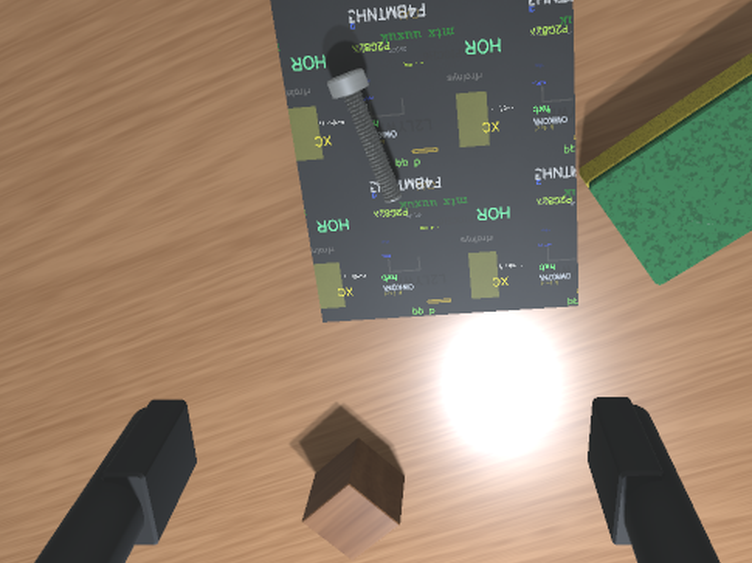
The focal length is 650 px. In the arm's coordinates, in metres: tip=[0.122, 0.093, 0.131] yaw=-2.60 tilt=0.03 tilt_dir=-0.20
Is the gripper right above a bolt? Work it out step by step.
Bolt: at (366, 129)
Where the gripper would land: (429, 149)
Offset right in the image ≈ -0.030 m
Offset up in the image ≈ 0.014 m
Image right, in the arm's axes = (cos(yaw), sin(yaw)) = (cos(-2.60), sin(-2.60)) = (-0.857, -0.516)
Image up, in the arm's axes = (-sin(yaw), cos(yaw)) = (0.516, -0.857)
Move = offset right × image right + offset up × image up = -0.030 × (-0.857, -0.516) + 0.014 × (0.516, -0.857) = (0.033, 0.003) m
New position = tip + move = (0.122, 0.093) + (0.033, 0.003) = (0.155, 0.096) m
Length of the move = √(0.033² + 0.003²) = 0.033 m
Lined up (within 0.02 m)? 0.033 ≥ 0.02, so no
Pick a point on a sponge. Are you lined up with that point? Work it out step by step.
Sponge: at (714, 166)
Where the gripper would land: (429, 149)
Offset right in the image ≈ 0.138 m
Offset up in the image ≈ -0.005 m
Image right, in the arm's axes = (cos(yaw), sin(yaw)) = (cos(-2.60), sin(-2.60)) = (-0.857, -0.516)
Image up, in the arm's axes = (-sin(yaw), cos(yaw)) = (0.516, -0.857)
Move = offset right × image right + offset up × image up = 0.138 × (-0.857, -0.516) + (-0.005) × (0.516, -0.857) = (-0.121, -0.067) m
New position = tip + move = (0.122, 0.093) + (-0.121, -0.067) = (0.001, 0.026) m
Length of the move = √((-0.121)² + (-0.067)²) = 0.138 m
Lined up (within 0.02 m)? 0.138 ≥ 0.02, so no
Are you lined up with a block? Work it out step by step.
Block: at (355, 500)
Where the gripper would land: (429, 149)
Offset right in the image ≈ -0.045 m
Offset up in the image ≈ -0.203 m
Image right, in the arm's axes = (cos(yaw), sin(yaw)) = (cos(-2.60), sin(-2.60)) = (-0.857, -0.516)
Image up, in the arm's axes = (-sin(yaw), cos(yaw)) = (0.516, -0.857)
Move = offset right × image right + offset up × image up = -0.045 × (-0.857, -0.516) + (-0.203) × (0.516, -0.857) = (-0.066, 0.197) m
New position = tip + move = (0.122, 0.093) + (-0.066, 0.197) = (0.056, 0.290) m
Length of the move = √((-0.066)² + 0.197²) = 0.208 m
Lined up (within 0.02 m)? 0.208 ≥ 0.02, so no
